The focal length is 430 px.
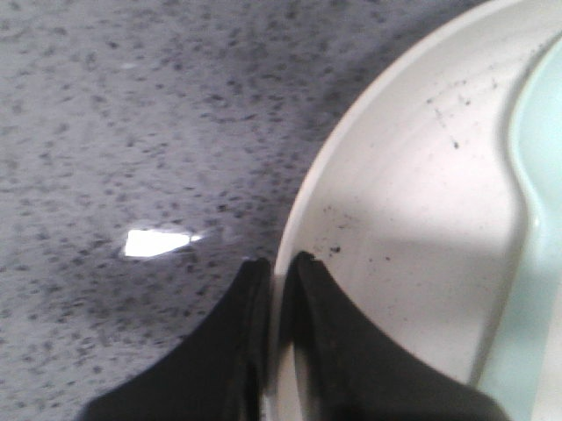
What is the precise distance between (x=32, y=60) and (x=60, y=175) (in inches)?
1.43

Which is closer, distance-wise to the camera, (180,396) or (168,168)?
(180,396)

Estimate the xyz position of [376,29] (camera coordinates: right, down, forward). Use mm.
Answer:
(28, -49, 130)

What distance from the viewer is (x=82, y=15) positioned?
132 millimetres

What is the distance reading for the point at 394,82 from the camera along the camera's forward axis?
12.5 cm

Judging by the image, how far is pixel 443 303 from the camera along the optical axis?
139mm

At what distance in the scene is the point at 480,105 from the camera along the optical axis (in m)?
0.130

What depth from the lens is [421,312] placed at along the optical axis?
139mm

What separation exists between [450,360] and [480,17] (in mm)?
105

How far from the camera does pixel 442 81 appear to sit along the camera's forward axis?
12.7cm

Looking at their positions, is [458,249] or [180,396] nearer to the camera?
[180,396]

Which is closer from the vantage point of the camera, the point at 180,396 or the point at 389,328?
the point at 180,396

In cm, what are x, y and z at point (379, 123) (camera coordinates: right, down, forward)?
(2.9, -2.0, 12.9)

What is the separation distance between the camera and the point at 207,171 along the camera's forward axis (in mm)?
134

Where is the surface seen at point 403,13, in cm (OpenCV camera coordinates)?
(3.6, -5.3, 13.0)

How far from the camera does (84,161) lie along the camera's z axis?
13.5cm

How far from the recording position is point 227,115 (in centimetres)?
13.3

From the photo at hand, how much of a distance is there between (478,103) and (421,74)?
20 mm

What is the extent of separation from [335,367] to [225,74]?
3.68 inches

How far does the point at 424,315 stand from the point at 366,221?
0.036 metres
